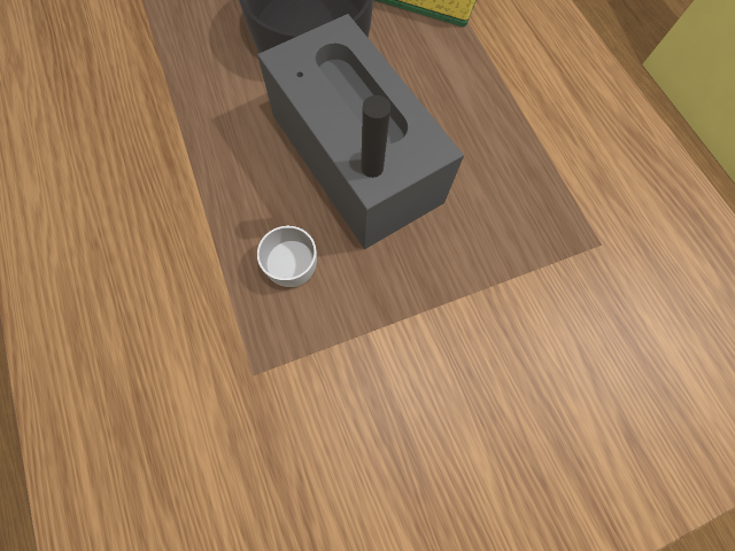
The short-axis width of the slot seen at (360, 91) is 2.6 centimeters.
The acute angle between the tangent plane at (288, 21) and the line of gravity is 90 deg.
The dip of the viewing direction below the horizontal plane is 71 deg.
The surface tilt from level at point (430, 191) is 90 deg.
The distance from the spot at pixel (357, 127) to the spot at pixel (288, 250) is 9.7 centimeters.
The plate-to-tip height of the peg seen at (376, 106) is 5.4 centimeters.
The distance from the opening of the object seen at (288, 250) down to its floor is 1.9 centimeters.
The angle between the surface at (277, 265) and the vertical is 90 deg.
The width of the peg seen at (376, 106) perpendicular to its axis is 1.4 centimeters.
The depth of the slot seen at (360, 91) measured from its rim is 1.4 centimeters.
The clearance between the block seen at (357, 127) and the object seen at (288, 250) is 3.1 centimeters.
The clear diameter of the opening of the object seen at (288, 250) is 3.6 centimeters.
